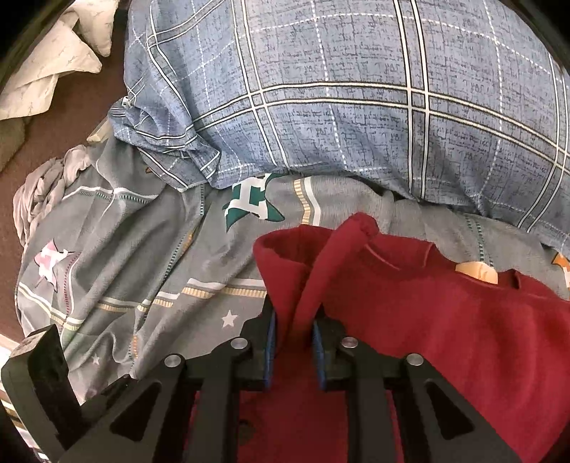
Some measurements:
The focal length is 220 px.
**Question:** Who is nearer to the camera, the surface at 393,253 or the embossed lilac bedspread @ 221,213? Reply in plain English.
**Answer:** No embossed lilac bedspread in view, so I can't say.

**Question:** Please report the distance between the lens and the surface at 217,328. (in metres) Reply in plain English.
**Answer:** 0.179 m from the camera.

**Question:** The surface at 125,132 to the grey star-print sheet @ 143,256, how far? (in metres) Reply in plain English.
**Answer:** Close to 0.197 m.

**Question:** What distance separates the dark red knit garment @ 445,321 from the surface at 364,317? (in metres) Reply in plain English.
**Answer:** Looks like 0.052 m.

**Question:** What's the distance between the blue plaid pillow @ 338,100 and the surface at 411,158? (in metres) Reply in plain English.
**Answer:** About 0.081 m.

